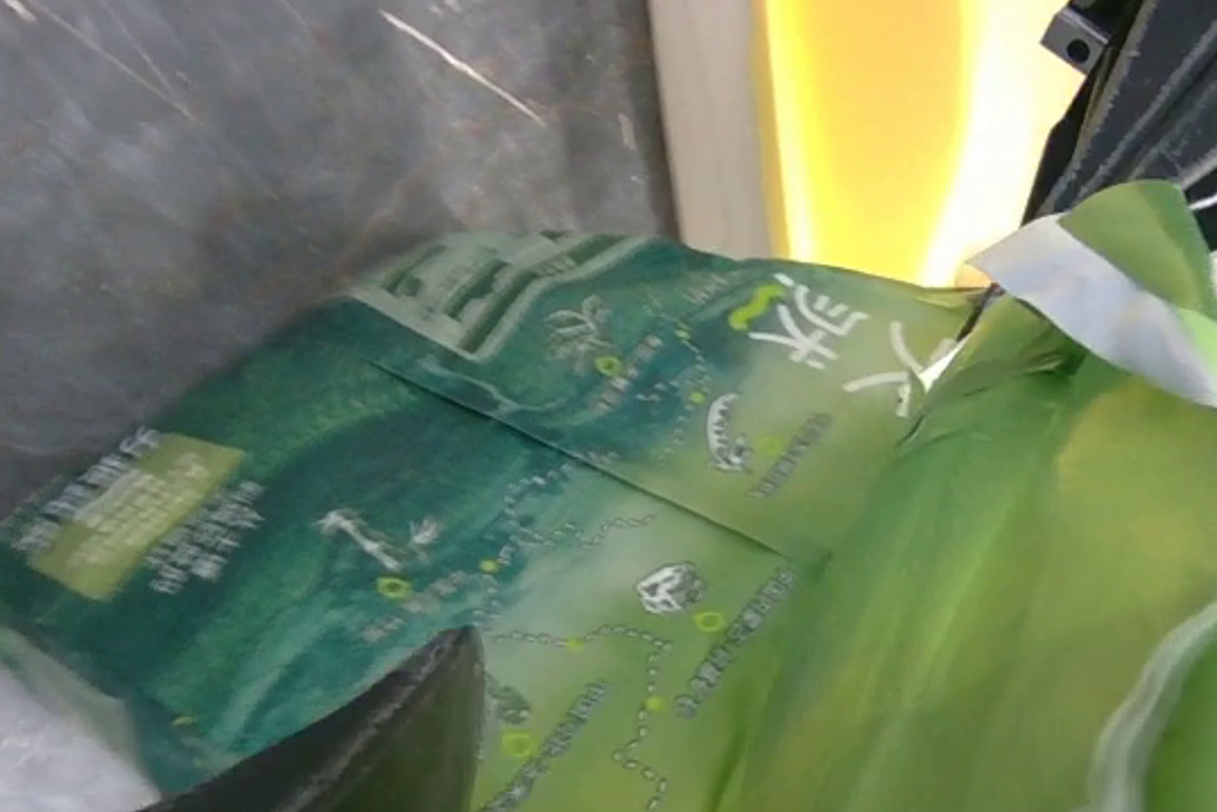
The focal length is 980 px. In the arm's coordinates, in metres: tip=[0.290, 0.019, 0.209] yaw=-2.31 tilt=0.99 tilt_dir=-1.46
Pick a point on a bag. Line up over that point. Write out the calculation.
Bag: at (672, 424)
Going straight down, the gripper lands at: (402, 563)
Error right in the image ≈ 0.056 m
Error up in the image ≈ 0.026 m
Image right, in the arm's axes = (cos(yaw), sin(yaw)) = (cos(-2.31), sin(-2.31)) = (-0.674, -0.739)
Image up, in the arm's axes = (-sin(yaw), cos(yaw)) = (0.739, -0.674)
Move = error right * image right + error up * image up = 0.056 * (-0.674, -0.739) + 0.026 * (0.739, -0.674) = (-0.019, -0.059) m
Target = tip + move = (0.290, 0.019) + (-0.019, -0.059) = (0.271, -0.040) m
Distance to move = sqrt((-0.019)^2 + (-0.059)^2) = 0.062 m
Lined up before the move (within 0.02 m)? 0.062 >= 0.02, so no
